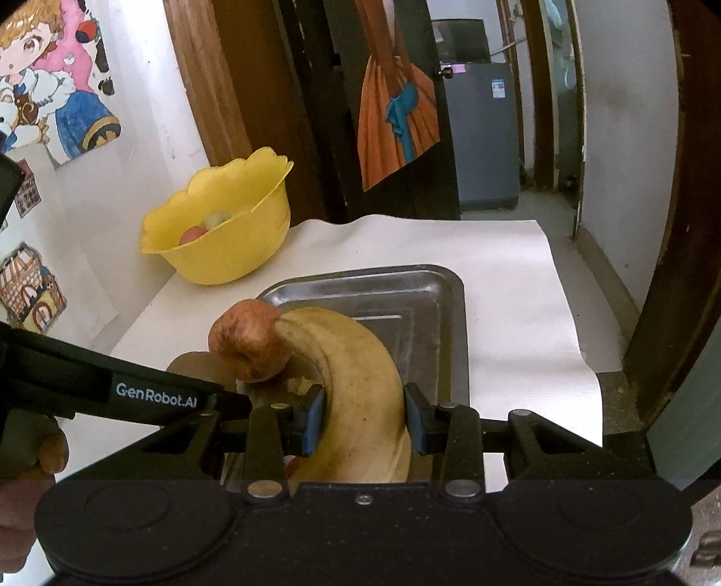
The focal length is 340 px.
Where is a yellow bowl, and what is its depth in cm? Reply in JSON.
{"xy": [248, 190], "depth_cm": 43.9}
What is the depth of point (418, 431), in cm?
10.2
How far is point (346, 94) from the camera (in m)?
0.647
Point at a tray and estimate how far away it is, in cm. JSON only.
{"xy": [414, 308], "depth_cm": 28.6}
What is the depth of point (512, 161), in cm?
156.4
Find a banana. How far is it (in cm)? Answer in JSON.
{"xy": [364, 444], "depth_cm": 11.5}
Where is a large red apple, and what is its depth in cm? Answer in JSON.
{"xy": [244, 338], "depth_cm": 22.1}
